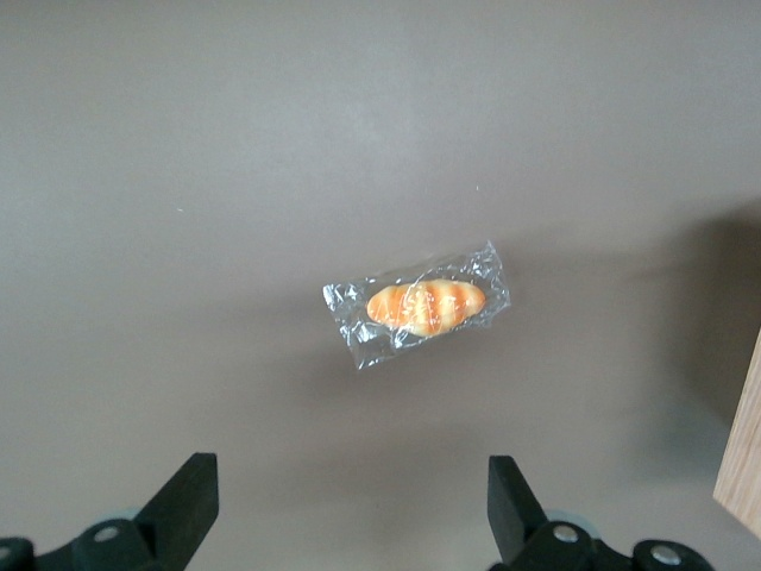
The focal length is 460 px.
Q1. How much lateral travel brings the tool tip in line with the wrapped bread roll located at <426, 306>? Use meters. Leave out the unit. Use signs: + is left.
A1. -0.065

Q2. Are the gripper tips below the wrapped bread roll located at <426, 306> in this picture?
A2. yes

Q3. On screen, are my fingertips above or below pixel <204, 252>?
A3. below

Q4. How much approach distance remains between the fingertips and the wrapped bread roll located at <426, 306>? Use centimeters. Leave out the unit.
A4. 39.1

